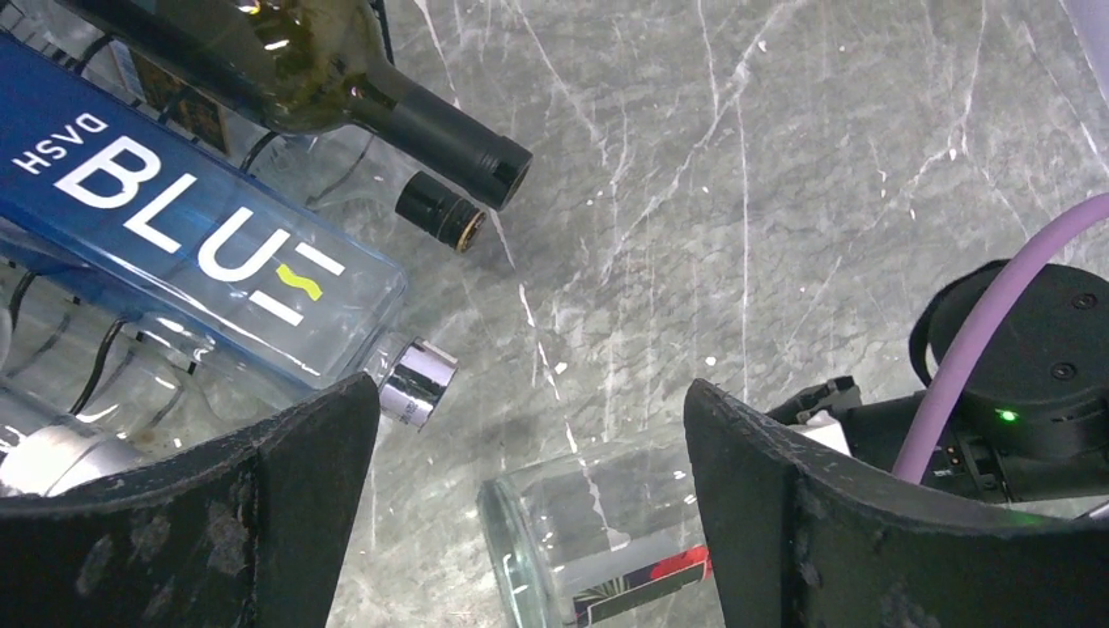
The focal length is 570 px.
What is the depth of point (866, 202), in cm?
46.1
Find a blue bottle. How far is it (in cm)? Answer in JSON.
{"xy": [156, 232], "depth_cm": 19.1}
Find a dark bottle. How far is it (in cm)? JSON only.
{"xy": [283, 58], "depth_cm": 22.0}
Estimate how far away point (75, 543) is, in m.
0.05
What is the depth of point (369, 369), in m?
0.21
